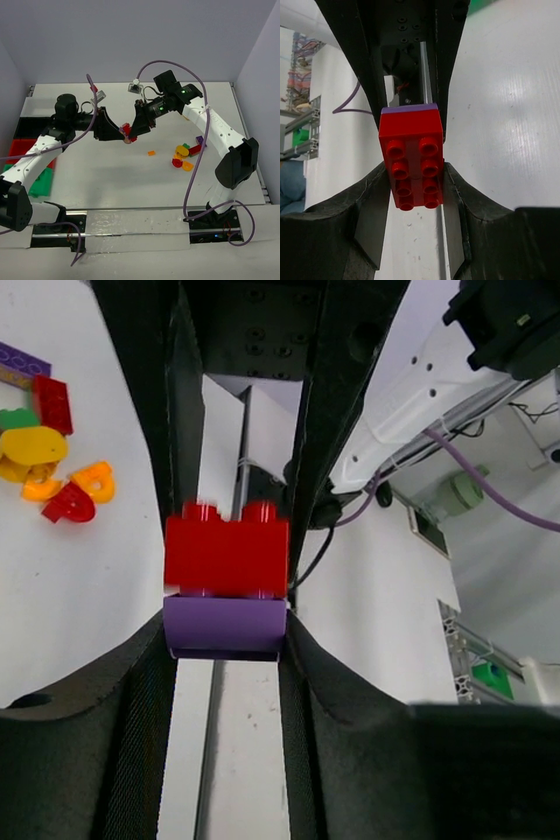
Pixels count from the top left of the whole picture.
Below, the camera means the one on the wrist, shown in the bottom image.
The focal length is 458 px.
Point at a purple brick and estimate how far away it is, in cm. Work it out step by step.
Location: (224, 627)
Opposite edges: (164, 625), (284, 631)
Size in the image = √((284 - 164)² + (631 - 625)²) = 120 px
Actual size ≈ 3.1 cm
Depth = focal length × actual size / size in the image = 458 × 3.1 / 120 = 11.8 cm
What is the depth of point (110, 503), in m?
0.484
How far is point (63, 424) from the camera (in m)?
0.447
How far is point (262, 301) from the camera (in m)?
0.136
